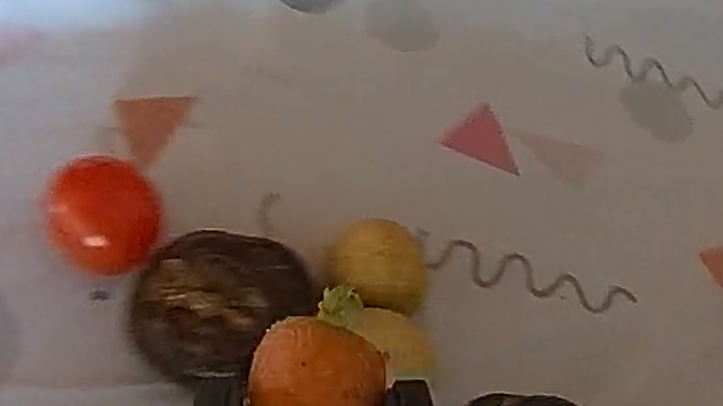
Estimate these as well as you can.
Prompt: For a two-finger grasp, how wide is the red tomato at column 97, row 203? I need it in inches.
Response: about 1.2 inches

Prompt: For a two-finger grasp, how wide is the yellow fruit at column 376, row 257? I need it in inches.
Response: about 1.0 inches

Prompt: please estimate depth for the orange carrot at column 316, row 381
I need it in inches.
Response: about 4.4 inches

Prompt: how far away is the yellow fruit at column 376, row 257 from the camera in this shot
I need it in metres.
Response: about 0.202 metres

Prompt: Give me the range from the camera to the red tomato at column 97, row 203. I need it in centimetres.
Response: about 19.6 centimetres

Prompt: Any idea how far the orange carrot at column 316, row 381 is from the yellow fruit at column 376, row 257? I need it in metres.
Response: about 0.093 metres

